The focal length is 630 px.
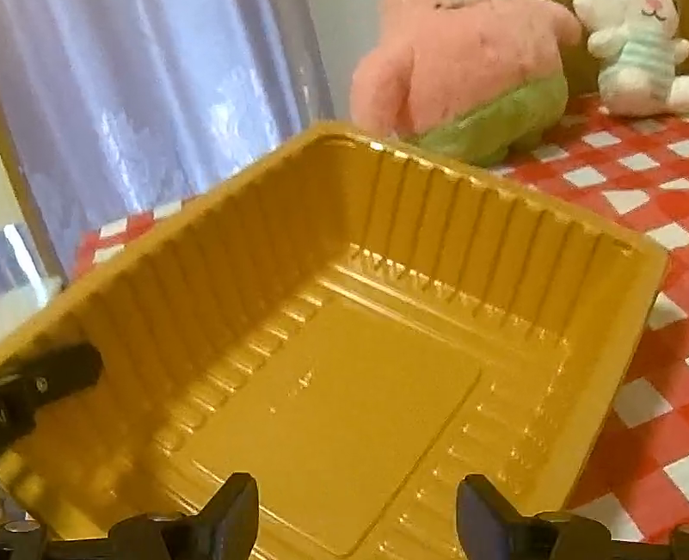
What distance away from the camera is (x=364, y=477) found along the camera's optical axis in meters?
0.275

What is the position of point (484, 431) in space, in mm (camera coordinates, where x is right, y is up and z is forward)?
(66, -71, 293)

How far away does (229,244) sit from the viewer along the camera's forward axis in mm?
327

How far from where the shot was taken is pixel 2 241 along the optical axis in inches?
54.05

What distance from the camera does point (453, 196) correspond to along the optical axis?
34.5 cm

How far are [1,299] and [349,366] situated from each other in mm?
1332

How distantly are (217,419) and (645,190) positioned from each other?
353mm

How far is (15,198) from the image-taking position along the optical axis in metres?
1.300

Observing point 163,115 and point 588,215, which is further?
point 163,115

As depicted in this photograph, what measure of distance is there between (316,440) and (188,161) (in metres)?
1.285

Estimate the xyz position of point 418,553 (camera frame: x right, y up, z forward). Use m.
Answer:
(0.030, -0.111, 0.244)

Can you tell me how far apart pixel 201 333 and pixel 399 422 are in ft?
0.353

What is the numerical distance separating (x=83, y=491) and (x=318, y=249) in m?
0.195

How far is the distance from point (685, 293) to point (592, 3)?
12.43 inches

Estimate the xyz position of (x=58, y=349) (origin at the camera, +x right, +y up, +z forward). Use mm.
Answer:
(-117, -27, 244)

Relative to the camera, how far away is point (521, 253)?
0.336 metres

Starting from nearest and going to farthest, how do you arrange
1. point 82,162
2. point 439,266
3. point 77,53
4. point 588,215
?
point 588,215, point 439,266, point 77,53, point 82,162

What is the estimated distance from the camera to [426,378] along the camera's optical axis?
320 millimetres

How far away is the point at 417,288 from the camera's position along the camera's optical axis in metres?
0.370

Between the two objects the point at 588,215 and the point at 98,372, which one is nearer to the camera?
the point at 98,372

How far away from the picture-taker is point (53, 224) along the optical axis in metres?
1.453

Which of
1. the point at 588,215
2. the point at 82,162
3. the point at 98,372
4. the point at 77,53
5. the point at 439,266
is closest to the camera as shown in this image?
the point at 98,372

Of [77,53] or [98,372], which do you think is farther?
[77,53]
